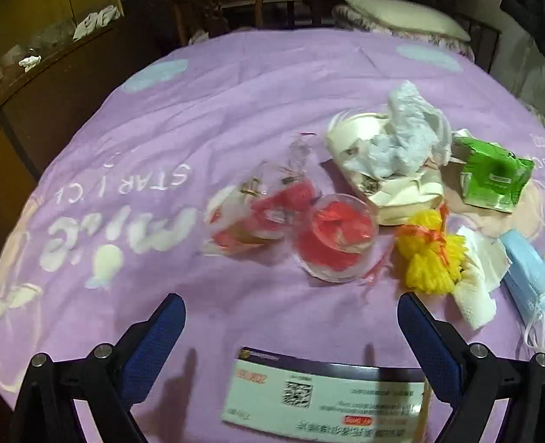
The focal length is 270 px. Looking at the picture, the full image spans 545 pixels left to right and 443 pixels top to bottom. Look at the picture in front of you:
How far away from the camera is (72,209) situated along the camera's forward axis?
0.229 meters

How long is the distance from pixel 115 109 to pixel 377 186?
436 mm

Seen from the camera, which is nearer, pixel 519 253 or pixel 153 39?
pixel 519 253

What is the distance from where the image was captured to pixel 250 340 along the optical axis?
0.480ft

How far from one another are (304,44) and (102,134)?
41.8 centimetres

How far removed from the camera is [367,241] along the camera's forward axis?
0.150 metres

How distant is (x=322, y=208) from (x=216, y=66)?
408mm

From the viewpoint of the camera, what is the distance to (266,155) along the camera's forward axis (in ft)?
0.782

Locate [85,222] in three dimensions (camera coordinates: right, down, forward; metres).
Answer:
(-0.186, 0.001, 0.216)

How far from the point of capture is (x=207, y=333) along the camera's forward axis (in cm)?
15.1

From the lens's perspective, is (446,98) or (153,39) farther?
(153,39)

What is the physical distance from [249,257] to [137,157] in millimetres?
187

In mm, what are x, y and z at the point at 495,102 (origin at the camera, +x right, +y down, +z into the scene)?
(390, -214, 308)

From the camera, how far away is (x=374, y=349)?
134mm

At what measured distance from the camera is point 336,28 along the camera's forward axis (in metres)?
1.171

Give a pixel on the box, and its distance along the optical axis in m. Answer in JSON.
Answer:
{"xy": [326, 395], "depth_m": 0.119}

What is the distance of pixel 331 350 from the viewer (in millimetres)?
137

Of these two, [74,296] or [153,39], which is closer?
[74,296]
